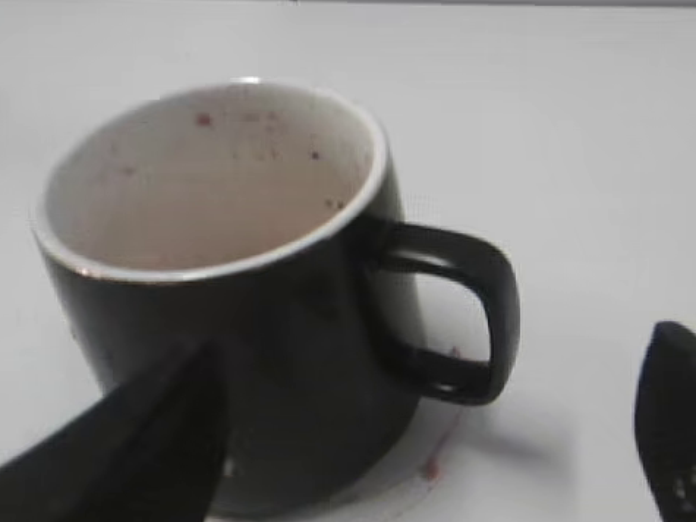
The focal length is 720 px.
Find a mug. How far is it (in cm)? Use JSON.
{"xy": [224, 219], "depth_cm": 21.8}
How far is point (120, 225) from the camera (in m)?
0.188
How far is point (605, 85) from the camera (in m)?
0.357
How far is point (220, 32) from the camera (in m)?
0.408
